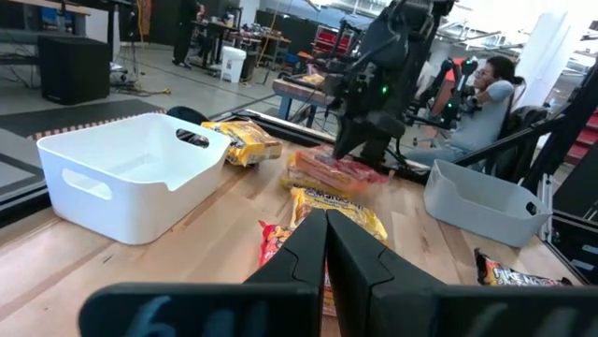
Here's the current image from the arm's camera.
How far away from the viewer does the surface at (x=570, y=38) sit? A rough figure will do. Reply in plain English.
Seen from the camera, the surface at (x=570, y=38) lies at a depth of 4095 mm.
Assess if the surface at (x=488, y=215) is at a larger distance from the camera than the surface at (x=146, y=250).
yes
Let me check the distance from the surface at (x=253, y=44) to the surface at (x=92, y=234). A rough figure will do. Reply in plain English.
Between the surface at (x=253, y=44) and the surface at (x=92, y=234), the distance is 5783 mm.
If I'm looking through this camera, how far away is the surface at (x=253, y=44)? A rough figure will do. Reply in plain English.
Relative to the camera, the surface at (x=253, y=44) sits at a depth of 5543 mm.
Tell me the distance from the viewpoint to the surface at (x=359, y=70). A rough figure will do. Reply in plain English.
The camera depth at the surface at (x=359, y=70) is 445 mm.
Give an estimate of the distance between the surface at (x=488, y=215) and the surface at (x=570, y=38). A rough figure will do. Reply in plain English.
Measured in 3D, the distance from the surface at (x=488, y=215) to the surface at (x=570, y=38) is 5228 mm.
